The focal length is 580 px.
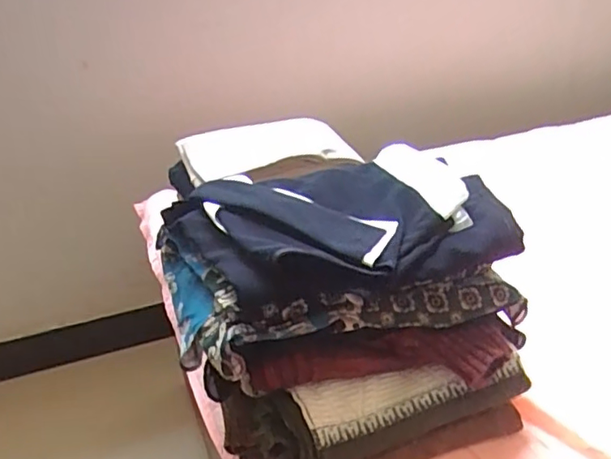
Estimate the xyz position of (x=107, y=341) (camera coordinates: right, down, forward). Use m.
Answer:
(-0.479, 0.269, 1.392)

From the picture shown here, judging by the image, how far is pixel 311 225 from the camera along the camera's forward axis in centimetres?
50.4

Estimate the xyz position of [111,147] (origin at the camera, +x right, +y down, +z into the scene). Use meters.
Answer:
(-0.269, -0.114, 0.798)

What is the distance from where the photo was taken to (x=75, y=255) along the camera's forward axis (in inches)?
45.62

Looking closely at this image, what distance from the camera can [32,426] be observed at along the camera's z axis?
1310 millimetres

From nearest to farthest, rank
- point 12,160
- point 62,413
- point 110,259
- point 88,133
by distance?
point 88,133 → point 12,160 → point 110,259 → point 62,413

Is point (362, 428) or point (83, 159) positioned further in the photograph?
point (83, 159)

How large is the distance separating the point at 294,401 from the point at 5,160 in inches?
26.11

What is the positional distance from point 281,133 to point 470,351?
430 millimetres

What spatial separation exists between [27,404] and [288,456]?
3.560 ft

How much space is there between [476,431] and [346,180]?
278 millimetres

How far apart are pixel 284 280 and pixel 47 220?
2.504 feet

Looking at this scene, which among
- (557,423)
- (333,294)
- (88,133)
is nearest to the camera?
(333,294)

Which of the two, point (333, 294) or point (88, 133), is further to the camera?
point (88, 133)

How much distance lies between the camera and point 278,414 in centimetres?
49.5

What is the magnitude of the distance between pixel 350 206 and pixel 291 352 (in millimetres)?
155

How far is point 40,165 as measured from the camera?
2.992 feet

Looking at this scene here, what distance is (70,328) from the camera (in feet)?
4.39

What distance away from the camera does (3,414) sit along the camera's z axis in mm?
1318

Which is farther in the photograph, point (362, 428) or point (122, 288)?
point (122, 288)

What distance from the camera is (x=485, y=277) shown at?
53.3 cm

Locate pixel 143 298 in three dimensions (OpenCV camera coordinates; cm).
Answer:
(-37.3, 15.7, 132.2)

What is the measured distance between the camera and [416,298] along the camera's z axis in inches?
19.98
